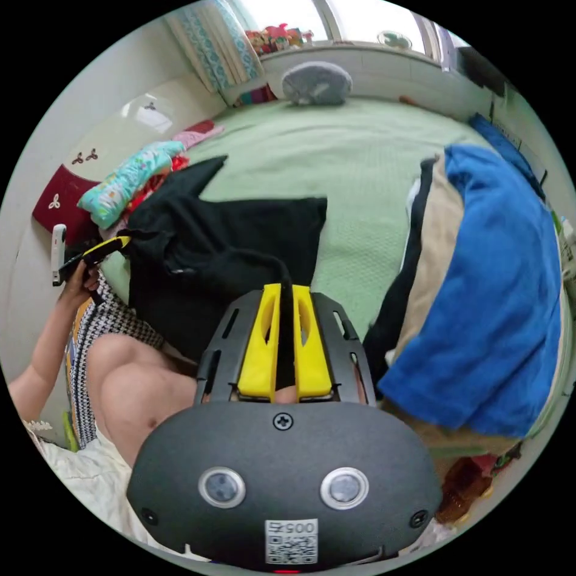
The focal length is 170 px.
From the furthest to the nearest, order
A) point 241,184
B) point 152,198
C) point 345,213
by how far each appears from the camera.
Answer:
point 152,198, point 241,184, point 345,213

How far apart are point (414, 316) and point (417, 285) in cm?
2.6

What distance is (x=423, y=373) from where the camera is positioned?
8.1 cm

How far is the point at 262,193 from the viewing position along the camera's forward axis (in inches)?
13.90

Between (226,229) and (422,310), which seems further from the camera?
(226,229)

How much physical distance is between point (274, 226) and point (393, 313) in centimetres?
23.2

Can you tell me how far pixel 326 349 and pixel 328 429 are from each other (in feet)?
0.121

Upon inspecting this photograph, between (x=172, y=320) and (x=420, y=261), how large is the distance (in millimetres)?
405

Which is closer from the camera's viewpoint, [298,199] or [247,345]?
[247,345]

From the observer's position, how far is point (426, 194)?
0.177 m

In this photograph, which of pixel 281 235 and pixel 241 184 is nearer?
pixel 281 235

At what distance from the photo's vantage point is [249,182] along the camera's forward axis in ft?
1.260

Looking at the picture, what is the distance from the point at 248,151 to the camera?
467 mm

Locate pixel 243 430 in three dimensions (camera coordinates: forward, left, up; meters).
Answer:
(0.040, 0.014, -0.044)

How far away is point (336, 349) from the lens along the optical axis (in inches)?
2.88

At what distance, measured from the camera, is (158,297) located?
321 millimetres

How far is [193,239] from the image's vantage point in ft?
1.079

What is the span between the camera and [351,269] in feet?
0.759

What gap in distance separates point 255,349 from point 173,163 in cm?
110.1

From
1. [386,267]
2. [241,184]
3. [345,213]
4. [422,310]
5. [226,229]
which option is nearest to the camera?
[422,310]

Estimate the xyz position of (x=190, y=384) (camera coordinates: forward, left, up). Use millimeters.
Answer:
(288, 206, -202)

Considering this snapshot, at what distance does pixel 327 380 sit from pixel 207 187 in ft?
1.857

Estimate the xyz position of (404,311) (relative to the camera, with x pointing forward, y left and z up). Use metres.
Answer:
(0.142, -0.114, -0.022)
